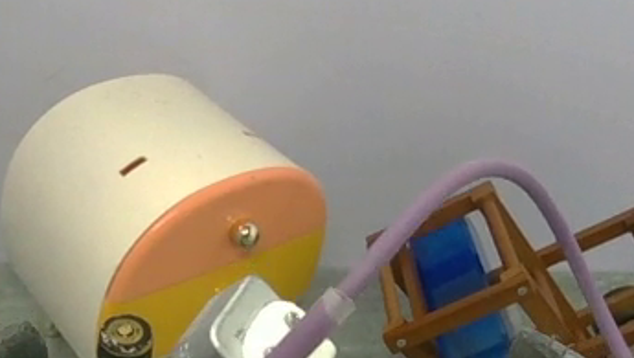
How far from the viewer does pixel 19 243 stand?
25.71 inches

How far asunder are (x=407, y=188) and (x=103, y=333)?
1.794 feet

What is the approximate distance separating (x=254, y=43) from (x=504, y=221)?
0.284 meters

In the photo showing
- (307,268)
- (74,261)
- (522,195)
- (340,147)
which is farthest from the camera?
(522,195)

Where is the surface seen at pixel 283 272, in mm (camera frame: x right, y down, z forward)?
(-29, 83, 690)

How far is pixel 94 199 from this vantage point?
589 millimetres

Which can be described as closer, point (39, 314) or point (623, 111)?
point (39, 314)

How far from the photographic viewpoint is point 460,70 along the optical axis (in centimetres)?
83.1

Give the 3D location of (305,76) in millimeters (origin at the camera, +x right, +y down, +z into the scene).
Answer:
(-11, -100, 793)

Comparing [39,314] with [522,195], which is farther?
[522,195]

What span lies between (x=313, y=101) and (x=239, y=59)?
0.091 m

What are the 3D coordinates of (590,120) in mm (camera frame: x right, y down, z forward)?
(310, -65, 910)

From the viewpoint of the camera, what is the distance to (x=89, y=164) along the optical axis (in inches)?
23.91

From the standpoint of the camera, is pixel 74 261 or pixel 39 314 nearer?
pixel 74 261

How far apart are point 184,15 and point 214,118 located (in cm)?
11.9

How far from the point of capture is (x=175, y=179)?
58.4cm

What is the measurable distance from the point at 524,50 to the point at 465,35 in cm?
7.1

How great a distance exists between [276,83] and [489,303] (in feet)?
1.026

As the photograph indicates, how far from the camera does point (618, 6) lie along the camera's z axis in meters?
0.831

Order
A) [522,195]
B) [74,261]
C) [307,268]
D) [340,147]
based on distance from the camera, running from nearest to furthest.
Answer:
[74,261], [307,268], [340,147], [522,195]

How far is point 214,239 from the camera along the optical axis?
0.602m

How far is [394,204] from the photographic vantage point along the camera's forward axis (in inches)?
36.03

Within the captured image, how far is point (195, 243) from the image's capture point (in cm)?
59.0
